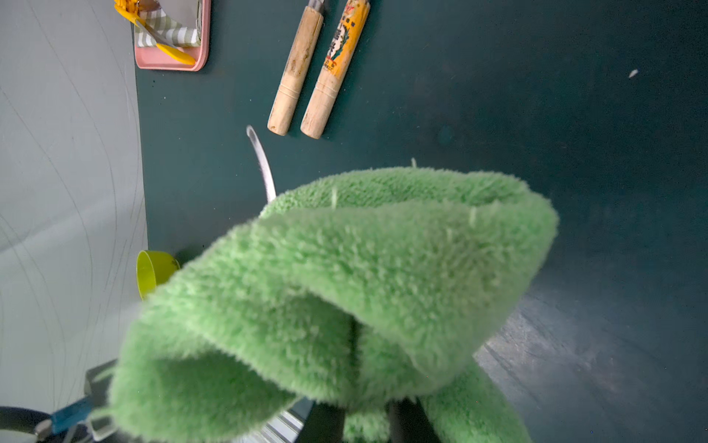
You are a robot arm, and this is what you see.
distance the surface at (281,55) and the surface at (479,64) Roughly 0.240 metres.
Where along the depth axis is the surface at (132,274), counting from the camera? Roughly 0.639 metres.
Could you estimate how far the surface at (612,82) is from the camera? Roughly 0.155 metres.
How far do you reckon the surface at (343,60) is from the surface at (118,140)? Roughly 0.663 metres.
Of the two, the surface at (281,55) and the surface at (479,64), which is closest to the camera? The surface at (479,64).
